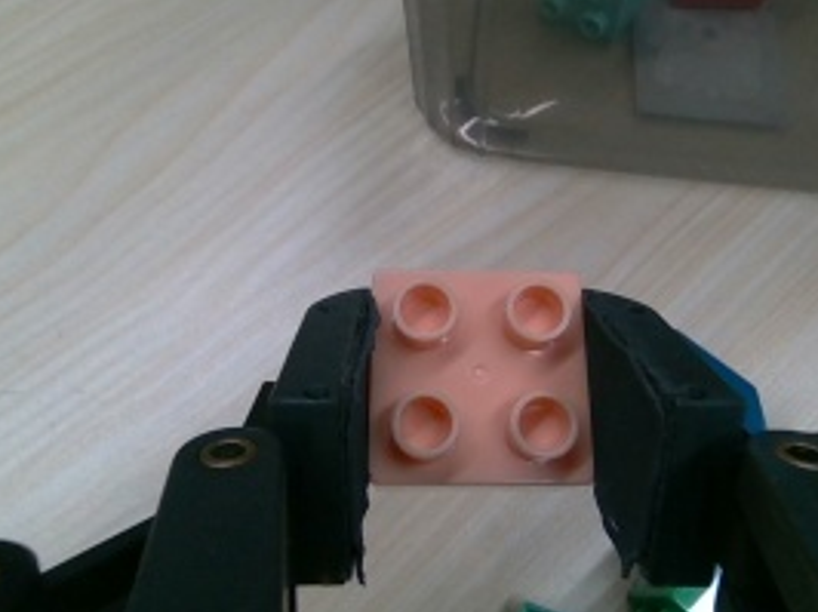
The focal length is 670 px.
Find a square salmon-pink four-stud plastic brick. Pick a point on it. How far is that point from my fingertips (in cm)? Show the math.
Where the fingertips would meet: at (474, 358), depth ≈ 11.4 cm
Square salmon-pink four-stud plastic brick: at (478, 401), depth ≈ 10.5 cm
Ahead = object depth − fingertip depth = 10.5 − 11.4 = -0.9 cm
Right of the fingertips ≈ 0.0 cm
Down from the fingertips ≈ 0.6 cm
Distance = √(ahead² + right² + down²) = √((-0.9)² + 0.0² + 0.6²) = 1.1 cm
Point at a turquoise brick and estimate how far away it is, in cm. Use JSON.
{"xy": [591, 7], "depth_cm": 22.7}
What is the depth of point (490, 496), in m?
0.178
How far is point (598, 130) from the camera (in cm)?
22.1
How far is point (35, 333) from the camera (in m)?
0.196
